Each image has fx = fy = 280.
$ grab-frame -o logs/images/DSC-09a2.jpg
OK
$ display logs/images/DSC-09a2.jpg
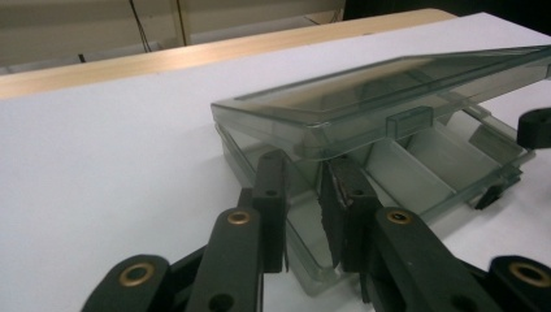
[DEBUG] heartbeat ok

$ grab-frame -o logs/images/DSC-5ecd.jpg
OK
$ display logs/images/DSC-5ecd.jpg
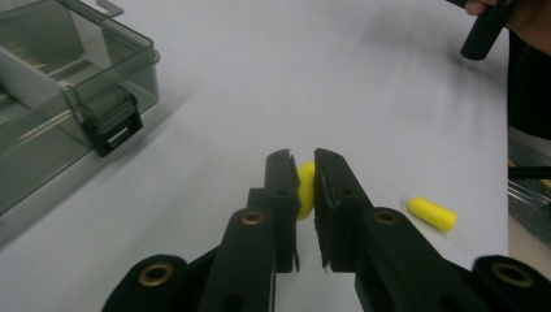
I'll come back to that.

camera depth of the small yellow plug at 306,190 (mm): 95
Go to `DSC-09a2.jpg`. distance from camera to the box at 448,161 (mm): 210
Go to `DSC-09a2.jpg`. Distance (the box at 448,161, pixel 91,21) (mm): 1385
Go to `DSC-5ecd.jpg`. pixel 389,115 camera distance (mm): 220
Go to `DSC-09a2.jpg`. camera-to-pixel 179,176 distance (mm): 213
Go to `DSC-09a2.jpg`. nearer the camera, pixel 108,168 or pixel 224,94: pixel 108,168
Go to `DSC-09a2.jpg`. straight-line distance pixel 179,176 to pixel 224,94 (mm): 114
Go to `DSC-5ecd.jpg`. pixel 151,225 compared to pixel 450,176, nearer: pixel 151,225
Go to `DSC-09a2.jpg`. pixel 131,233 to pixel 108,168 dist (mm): 65
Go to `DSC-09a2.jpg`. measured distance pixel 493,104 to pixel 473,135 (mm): 113
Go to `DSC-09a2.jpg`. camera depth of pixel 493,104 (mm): 310
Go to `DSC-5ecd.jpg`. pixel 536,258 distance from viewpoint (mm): 320
